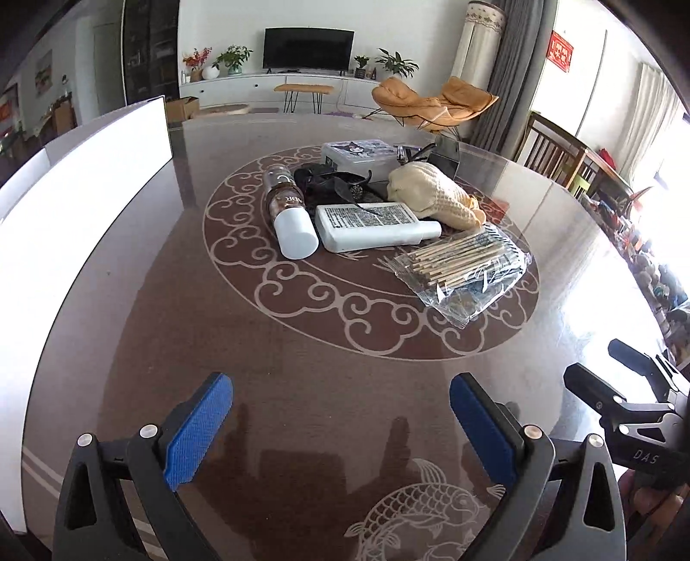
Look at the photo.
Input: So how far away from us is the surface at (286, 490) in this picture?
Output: It's 10.3 cm away.
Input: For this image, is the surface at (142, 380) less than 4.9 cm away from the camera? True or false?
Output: false
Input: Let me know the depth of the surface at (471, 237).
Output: It's roughly 21.4 cm from the lens.
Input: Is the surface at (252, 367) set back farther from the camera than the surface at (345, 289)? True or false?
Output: false
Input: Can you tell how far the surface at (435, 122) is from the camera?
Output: Roughly 140.9 cm from the viewpoint.
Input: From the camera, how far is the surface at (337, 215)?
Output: It's roughly 20.4 cm from the lens.
